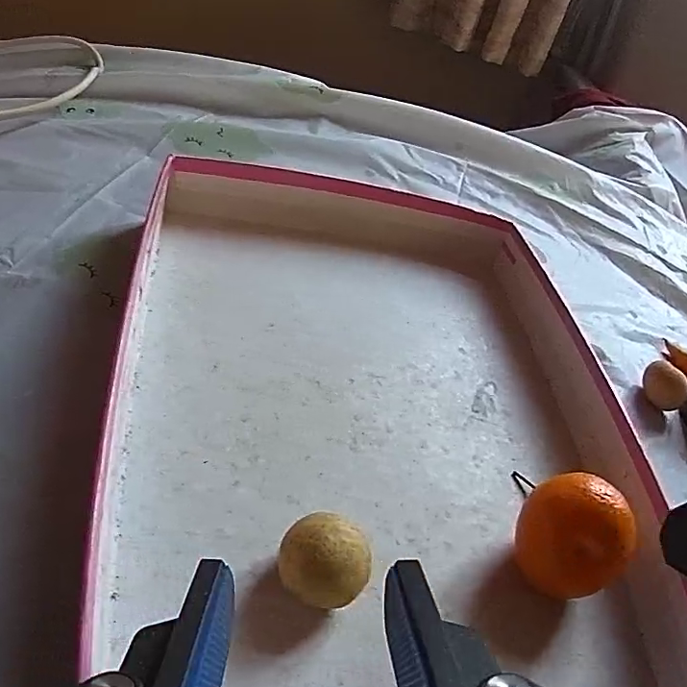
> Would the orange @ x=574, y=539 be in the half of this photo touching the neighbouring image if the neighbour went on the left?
No.
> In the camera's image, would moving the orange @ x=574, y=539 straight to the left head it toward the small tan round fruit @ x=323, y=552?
Yes.
